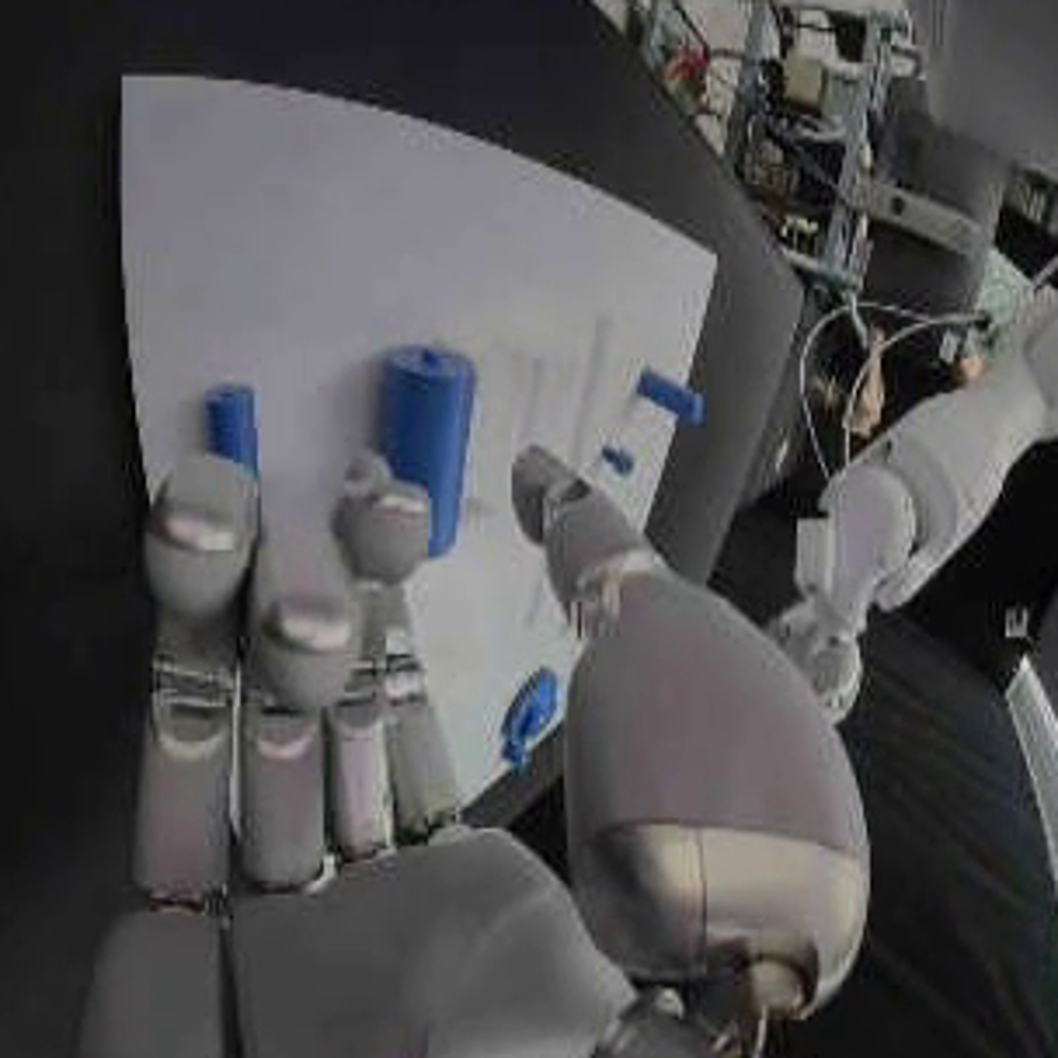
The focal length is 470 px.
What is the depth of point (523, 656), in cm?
34.1
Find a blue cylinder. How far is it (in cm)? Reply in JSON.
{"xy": [422, 395], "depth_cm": 14.3}
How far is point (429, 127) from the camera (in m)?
0.130
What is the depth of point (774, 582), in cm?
198.0
